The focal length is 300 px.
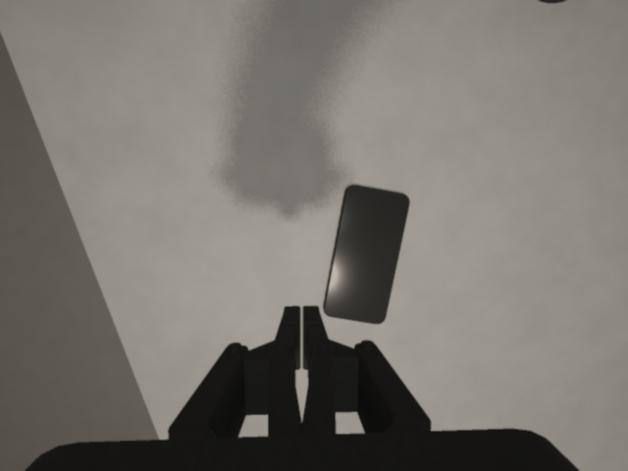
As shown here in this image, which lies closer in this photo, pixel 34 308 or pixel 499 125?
pixel 499 125

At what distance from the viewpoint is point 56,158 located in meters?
0.318

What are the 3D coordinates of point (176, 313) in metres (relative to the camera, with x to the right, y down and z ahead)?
(-0.155, 0.088, 0.340)

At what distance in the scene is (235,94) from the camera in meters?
0.316

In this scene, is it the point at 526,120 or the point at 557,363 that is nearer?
the point at 526,120

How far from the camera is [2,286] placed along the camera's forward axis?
1186mm

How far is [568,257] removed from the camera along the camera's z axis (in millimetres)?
345

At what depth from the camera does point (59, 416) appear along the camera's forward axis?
1.251 m

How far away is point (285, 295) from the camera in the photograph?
34.1 cm

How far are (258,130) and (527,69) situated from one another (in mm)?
293

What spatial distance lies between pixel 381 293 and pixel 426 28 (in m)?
0.284

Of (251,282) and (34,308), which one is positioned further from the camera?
(34,308)

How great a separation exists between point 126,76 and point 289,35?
174mm

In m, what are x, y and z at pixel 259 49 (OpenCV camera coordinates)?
(-0.056, -0.192, 0.312)

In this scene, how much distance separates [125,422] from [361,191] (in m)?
1.506

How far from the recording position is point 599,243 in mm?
344

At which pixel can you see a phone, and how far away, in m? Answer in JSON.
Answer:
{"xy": [365, 254], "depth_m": 0.330}

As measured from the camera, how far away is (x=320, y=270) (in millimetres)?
339
